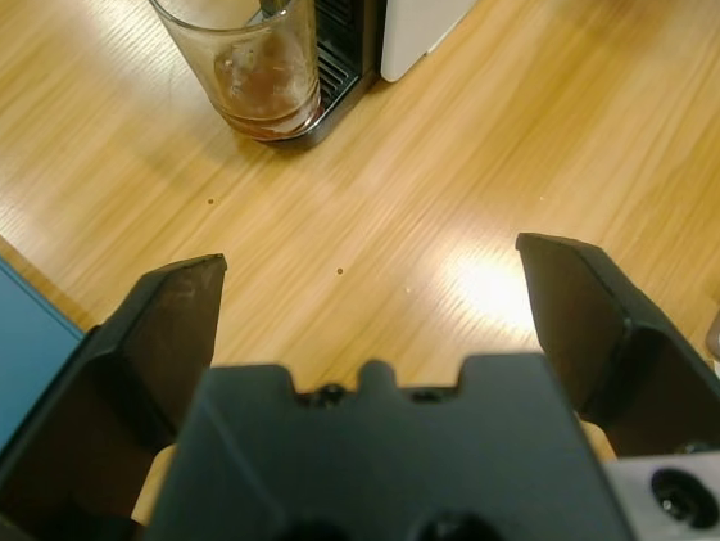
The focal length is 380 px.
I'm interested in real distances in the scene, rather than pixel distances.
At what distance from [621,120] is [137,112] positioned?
344 mm

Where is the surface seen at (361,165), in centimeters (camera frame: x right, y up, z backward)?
(0.1, 7.2, -26.4)

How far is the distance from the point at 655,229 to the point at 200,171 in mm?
311

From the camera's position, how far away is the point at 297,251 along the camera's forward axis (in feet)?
0.812

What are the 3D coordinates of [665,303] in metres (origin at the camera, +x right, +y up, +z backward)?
(0.201, -0.022, -0.246)

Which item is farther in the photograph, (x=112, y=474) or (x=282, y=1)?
(x=282, y=1)

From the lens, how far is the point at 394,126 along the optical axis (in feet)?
0.890

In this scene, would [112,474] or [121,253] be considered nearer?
[112,474]

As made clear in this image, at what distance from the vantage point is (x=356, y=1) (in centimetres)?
20.6

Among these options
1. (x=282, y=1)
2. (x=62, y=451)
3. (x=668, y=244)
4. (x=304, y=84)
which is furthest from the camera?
(x=668, y=244)

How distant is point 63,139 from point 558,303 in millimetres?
315

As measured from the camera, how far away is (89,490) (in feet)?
0.220

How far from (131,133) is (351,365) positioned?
21.5cm

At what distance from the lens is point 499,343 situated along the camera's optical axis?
237 mm

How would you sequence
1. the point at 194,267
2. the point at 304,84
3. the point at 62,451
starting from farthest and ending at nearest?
the point at 304,84, the point at 194,267, the point at 62,451

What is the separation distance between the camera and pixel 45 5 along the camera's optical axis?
286 mm

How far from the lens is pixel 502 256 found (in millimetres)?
251

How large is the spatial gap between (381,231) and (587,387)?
180 mm

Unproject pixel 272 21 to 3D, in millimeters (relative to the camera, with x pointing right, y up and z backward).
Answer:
(-36, 102, -159)

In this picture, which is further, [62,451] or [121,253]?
[121,253]

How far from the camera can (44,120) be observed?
26.3cm

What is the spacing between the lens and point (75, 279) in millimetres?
239

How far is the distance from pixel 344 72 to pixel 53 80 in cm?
20.8
